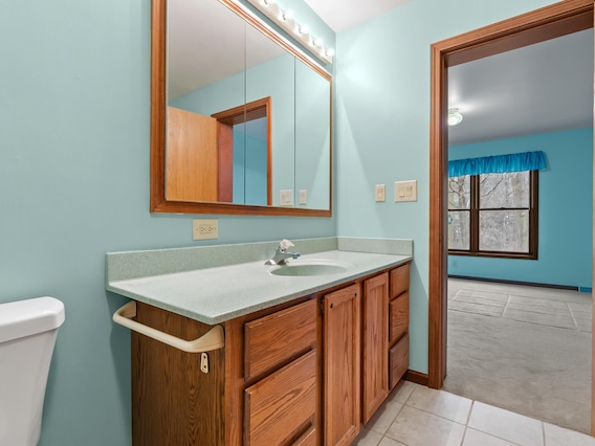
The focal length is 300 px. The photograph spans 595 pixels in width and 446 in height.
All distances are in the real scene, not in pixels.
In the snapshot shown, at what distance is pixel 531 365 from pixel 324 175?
1.97 meters

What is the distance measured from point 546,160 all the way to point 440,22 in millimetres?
3978

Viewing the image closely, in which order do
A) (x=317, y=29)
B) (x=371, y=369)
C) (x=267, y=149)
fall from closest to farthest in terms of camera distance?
1. (x=371, y=369)
2. (x=267, y=149)
3. (x=317, y=29)

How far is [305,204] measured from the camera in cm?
194

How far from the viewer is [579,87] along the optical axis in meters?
2.98

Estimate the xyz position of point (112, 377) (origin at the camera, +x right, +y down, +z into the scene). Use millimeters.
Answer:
(-651, 544, 1059)

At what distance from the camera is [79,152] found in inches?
38.4

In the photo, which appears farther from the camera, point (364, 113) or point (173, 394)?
point (364, 113)

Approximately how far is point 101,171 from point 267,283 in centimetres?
68

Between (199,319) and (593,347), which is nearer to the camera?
(199,319)

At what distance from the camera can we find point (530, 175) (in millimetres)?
4666

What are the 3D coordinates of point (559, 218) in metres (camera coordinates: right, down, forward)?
(3.90, -0.07, 4.44)

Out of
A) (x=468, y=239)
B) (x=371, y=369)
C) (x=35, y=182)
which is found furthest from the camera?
(x=468, y=239)

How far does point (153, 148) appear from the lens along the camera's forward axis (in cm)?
114

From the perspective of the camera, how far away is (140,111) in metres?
1.12

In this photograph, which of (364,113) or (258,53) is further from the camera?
(364,113)

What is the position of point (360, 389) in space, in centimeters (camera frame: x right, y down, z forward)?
(28, 74, 133)

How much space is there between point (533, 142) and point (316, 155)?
14.4 ft

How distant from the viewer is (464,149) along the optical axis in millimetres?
5208

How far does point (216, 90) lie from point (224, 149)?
0.88ft

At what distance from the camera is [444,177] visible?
1.81 m

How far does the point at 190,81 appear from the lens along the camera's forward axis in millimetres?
1271

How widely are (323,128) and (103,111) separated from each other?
139 cm
